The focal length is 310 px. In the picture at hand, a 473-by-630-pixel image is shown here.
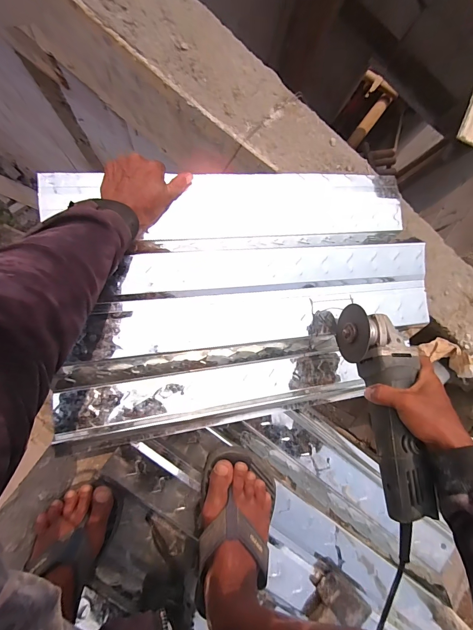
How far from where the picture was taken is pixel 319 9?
1732 mm

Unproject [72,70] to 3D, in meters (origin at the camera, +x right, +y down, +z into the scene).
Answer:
(-0.364, -0.543, 0.694)

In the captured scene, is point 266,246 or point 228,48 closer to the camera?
point 266,246

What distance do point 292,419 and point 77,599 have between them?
1.278 ft

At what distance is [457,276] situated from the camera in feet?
1.950

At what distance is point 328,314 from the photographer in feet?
1.622

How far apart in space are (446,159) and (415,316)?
1.869 m

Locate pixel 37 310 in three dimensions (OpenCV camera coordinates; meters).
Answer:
(-0.149, -0.004, 0.234)

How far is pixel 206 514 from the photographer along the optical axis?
1.410 feet

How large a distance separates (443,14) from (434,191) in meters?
0.782

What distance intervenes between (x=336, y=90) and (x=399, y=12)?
506 millimetres

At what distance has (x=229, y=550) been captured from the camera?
0.408 m

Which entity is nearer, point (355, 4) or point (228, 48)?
point (228, 48)

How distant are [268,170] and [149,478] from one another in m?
0.535

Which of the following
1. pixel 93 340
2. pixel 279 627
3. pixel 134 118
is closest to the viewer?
pixel 279 627

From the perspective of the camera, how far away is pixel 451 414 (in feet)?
1.216

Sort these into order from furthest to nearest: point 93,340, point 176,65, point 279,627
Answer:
point 176,65
point 93,340
point 279,627

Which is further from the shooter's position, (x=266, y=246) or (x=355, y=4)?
(x=355, y=4)

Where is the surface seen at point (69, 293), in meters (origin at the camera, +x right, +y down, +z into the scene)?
(-0.146, -0.018, 0.274)

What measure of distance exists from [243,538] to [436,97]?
7.485 ft

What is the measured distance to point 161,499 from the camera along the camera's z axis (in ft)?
1.514

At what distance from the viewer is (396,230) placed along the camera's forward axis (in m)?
0.577

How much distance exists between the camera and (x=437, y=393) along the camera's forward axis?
1.280ft
